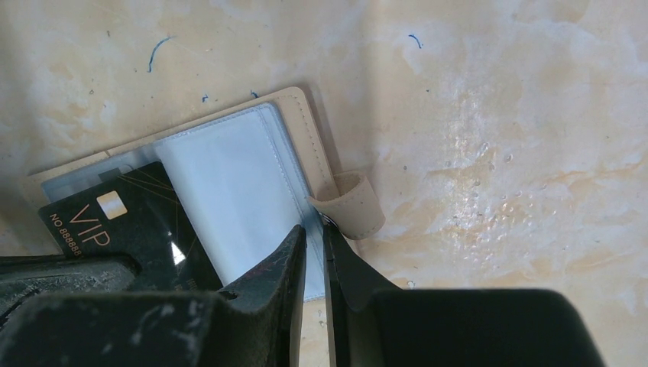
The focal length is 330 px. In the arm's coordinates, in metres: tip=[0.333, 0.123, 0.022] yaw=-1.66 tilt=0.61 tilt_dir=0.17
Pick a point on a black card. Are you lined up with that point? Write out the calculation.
Black card: pixel (123, 222)
Going straight down, the gripper lands at: (318, 225)
Gap right in the picture ≈ -0.086 m
Gap up in the picture ≈ 0.003 m
Picture right, in the arm's axes = (cos(yaw), sin(yaw)) = (cos(-1.66), sin(-1.66)) = (-0.089, -0.996)
Picture up, in the arm's axes = (-sin(yaw), cos(yaw)) = (0.996, -0.089)
Move = gap right · picture right + gap up · picture up = -0.086 · (-0.089, -0.996) + 0.003 · (0.996, -0.089) = (0.011, 0.085) m
Target = tip + move = (0.333, 0.123) + (0.011, 0.085) = (0.344, 0.208) m
Length of the move = √(0.011² + 0.085²) = 0.086 m
Lined up (within 0.02 m)? 0.086 ≥ 0.02, so no
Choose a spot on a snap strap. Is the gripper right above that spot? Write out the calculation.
Snap strap: pixel (354, 208)
Going straight down, the gripper lands at: (318, 225)
Gap right in the picture ≈ 0.018 m
Gap up in the picture ≈ 0.015 m
Picture right, in the arm's axes = (cos(yaw), sin(yaw)) = (cos(-1.66), sin(-1.66)) = (-0.089, -0.996)
Picture up, in the arm's axes = (-sin(yaw), cos(yaw)) = (0.996, -0.089)
Move = gap right · picture right + gap up · picture up = 0.018 · (-0.089, -0.996) + 0.015 · (0.996, -0.089) = (0.013, -0.019) m
Target = tip + move = (0.333, 0.123) + (0.013, -0.019) = (0.346, 0.104) m
Length of the move = √(0.013² + (-0.019)²) = 0.023 m
Lined up (within 0.02 m)? 0.023 ≥ 0.02, so no
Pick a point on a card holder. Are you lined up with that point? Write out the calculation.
Card holder: pixel (306, 134)
Going straight down, the gripper lands at: (318, 225)
Gap right in the picture ≈ -0.004 m
Gap up in the picture ≈ 0.043 m
Picture right, in the arm's axes = (cos(yaw), sin(yaw)) = (cos(-1.66), sin(-1.66)) = (-0.089, -0.996)
Picture up, in the arm's axes = (-sin(yaw), cos(yaw)) = (0.996, -0.089)
Move = gap right · picture right + gap up · picture up = -0.004 · (-0.089, -0.996) + 0.043 · (0.996, -0.089) = (0.043, 0.000) m
Target = tip + move = (0.333, 0.123) + (0.043, 0.000) = (0.376, 0.123) m
Length of the move = √(0.043² + 0.000²) = 0.043 m
Lined up (within 0.02 m)? 0.043 ≥ 0.02, so no
